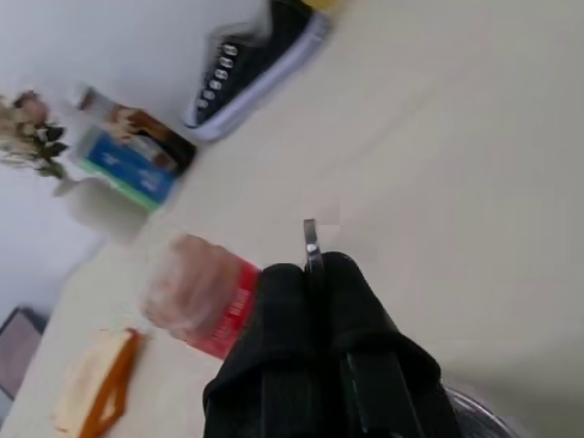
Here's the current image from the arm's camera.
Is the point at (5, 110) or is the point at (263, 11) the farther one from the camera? The point at (5, 110).
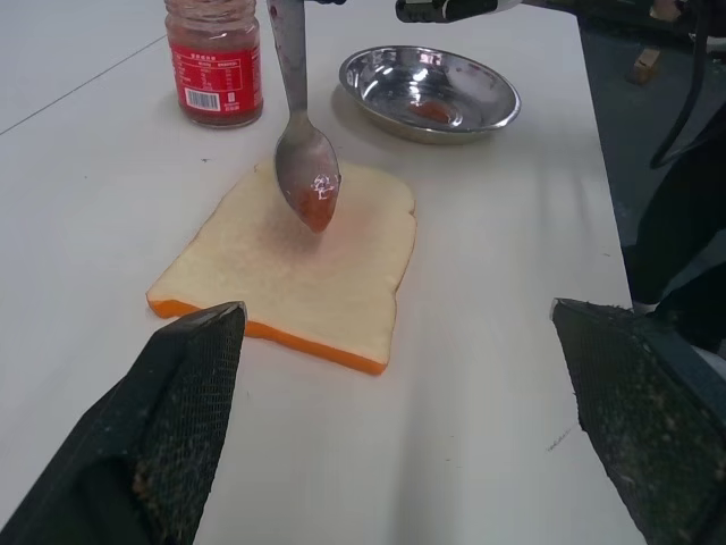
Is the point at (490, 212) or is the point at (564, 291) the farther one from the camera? The point at (490, 212).
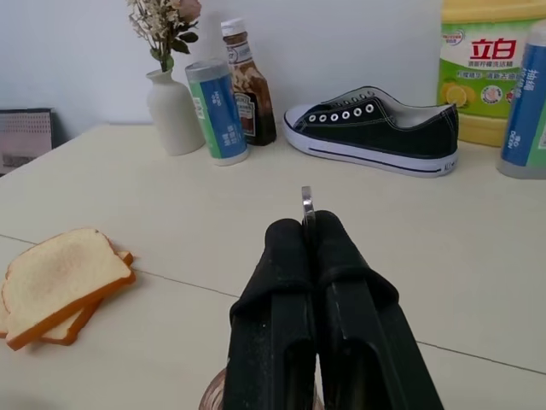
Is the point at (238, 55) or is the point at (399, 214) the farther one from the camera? The point at (238, 55).
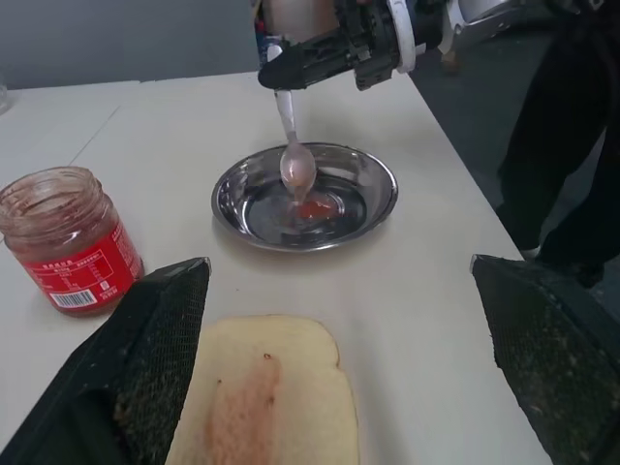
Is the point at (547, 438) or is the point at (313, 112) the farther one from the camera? The point at (313, 112).
